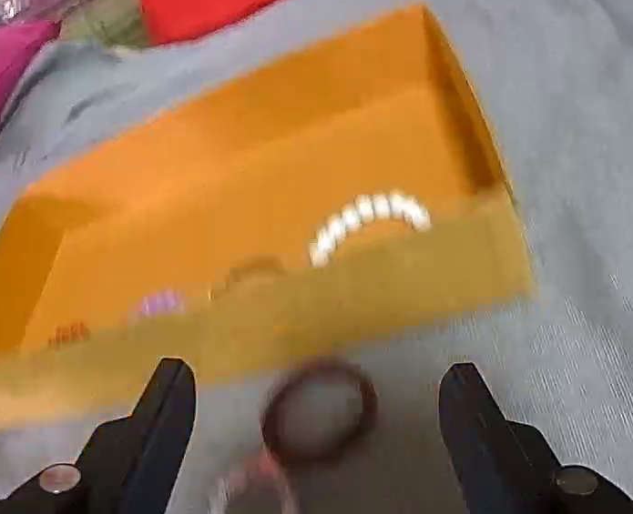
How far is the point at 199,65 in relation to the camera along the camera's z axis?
1.994 feet

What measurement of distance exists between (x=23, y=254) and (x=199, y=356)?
25.4cm

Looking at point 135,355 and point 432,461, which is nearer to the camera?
point 432,461

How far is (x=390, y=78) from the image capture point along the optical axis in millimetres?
369

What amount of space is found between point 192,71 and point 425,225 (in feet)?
1.607

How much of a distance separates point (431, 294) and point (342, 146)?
16.6 cm

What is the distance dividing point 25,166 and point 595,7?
2.099ft

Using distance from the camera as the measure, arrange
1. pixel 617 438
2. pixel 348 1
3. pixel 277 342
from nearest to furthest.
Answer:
pixel 617 438
pixel 277 342
pixel 348 1

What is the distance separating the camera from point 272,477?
228 millimetres

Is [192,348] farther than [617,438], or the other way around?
[192,348]

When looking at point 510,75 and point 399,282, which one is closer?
point 399,282

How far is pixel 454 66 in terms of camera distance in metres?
0.304

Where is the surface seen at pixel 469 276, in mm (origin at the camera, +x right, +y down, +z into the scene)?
(62, 8, 221)

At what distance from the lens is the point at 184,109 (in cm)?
38.5

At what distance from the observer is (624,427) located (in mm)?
176

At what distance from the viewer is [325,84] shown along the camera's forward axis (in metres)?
0.372

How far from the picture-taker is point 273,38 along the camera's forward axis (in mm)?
572

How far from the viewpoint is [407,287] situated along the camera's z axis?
22.4 centimetres

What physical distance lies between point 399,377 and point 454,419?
0.135 m

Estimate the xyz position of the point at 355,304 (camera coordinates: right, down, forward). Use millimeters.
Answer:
(16, 20, 231)

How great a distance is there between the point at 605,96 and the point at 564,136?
1.58 inches

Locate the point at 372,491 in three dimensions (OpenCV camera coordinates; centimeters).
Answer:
(2.2, 9.2, 20.5)

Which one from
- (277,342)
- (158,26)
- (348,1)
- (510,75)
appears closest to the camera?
(277,342)
